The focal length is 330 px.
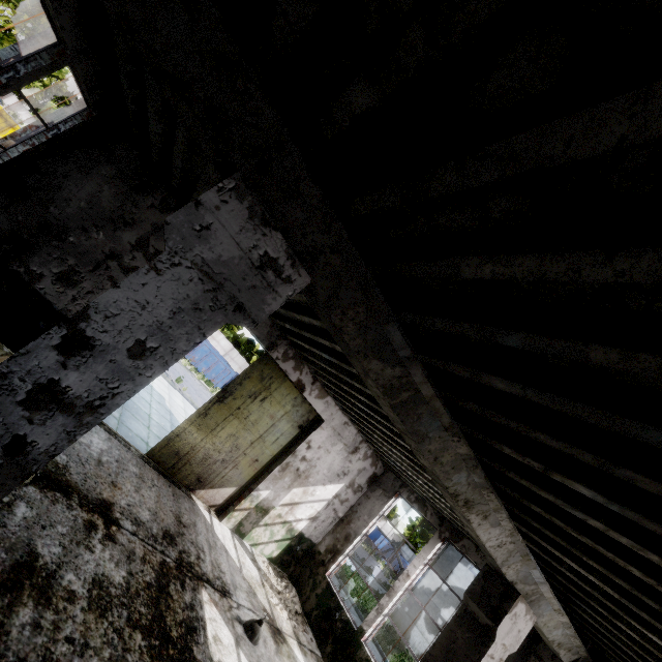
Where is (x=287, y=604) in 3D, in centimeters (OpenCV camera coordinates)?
(-113, 705, 853)

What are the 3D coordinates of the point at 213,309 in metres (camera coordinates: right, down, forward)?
(-0.74, -0.13, 2.09)

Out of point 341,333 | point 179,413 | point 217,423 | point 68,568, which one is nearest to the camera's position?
point 341,333

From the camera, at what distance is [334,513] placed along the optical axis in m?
10.7

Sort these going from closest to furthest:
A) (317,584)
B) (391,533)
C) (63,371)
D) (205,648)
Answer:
(63,371) < (205,648) < (317,584) < (391,533)

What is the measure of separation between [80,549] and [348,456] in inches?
290

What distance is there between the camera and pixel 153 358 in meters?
1.98

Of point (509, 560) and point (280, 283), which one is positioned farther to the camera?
point (509, 560)

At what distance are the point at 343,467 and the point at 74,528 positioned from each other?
24.1 feet

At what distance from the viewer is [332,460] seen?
10.4m

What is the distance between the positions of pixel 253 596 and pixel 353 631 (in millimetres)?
2779

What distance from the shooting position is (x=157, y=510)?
6.82 meters

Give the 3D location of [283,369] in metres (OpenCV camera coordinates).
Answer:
(-1.30, 1.07, 9.13)

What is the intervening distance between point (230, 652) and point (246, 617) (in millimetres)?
1268

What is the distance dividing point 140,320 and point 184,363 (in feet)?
82.5

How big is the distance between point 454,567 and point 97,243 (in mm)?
20440

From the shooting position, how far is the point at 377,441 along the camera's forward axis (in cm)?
906

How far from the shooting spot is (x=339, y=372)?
671 cm

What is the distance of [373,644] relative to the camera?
42.4 feet

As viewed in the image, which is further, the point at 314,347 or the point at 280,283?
the point at 314,347

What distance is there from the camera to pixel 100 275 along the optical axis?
692cm

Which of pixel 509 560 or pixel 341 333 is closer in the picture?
pixel 341 333

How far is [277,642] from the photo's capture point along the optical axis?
6926 mm
